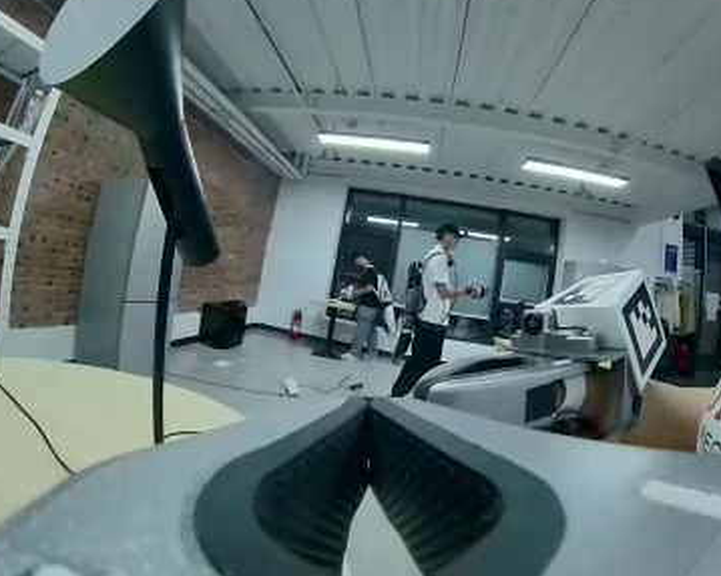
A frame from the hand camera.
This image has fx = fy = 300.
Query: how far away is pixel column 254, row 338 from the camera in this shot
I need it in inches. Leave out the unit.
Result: 161.7
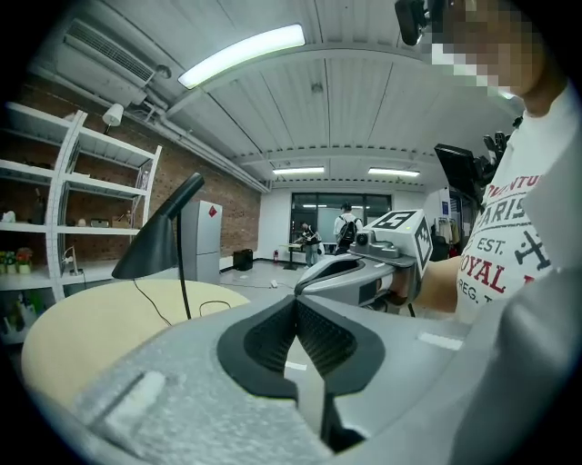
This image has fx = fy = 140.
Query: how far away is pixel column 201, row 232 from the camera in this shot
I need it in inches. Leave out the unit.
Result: 72.7
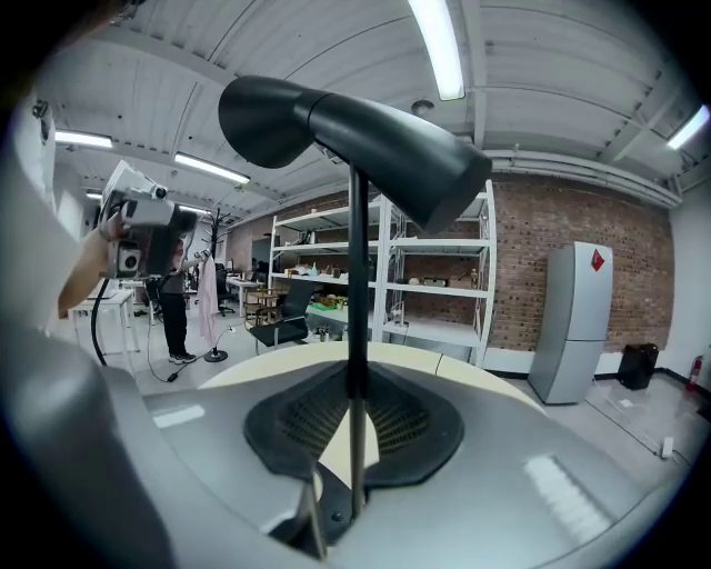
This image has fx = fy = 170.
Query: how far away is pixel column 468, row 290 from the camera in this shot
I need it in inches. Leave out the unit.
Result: 47.1
